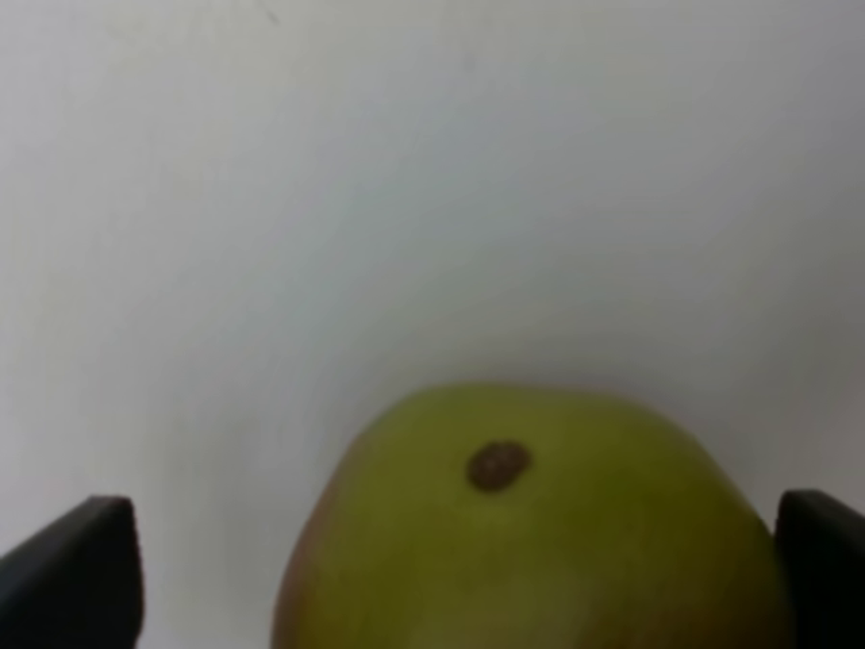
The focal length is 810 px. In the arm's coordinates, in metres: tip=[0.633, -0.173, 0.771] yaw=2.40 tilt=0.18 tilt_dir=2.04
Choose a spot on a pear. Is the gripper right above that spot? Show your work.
Pear: pixel (527, 529)
Going straight down, the gripper lands at: (428, 426)
Offset right in the picture ~ 0.003 m
Offset up in the picture ~ 0.018 m (measured parallel to the ground, though from here the point appears below the landing spot)
Picture right, in the arm's axes = (cos(yaw), sin(yaw)) = (cos(2.40), sin(2.40)) = (-0.737, 0.675)
Picture up, in the arm's axes = (-sin(yaw), cos(yaw)) = (-0.675, -0.737)
Move = offset right * picture right + offset up * picture up = 0.003 * (-0.737, 0.675) + 0.018 * (-0.675, -0.737) = (-0.014, -0.011) m
Target = tip + move = (0.633, -0.173) + (-0.014, -0.011) = (0.619, -0.184) m
Distance to move = sqrt((-0.014)**2 + (-0.011)**2) = 0.018 m
Lined up (within 0.02 m)? 0.018 < 0.02, so yes
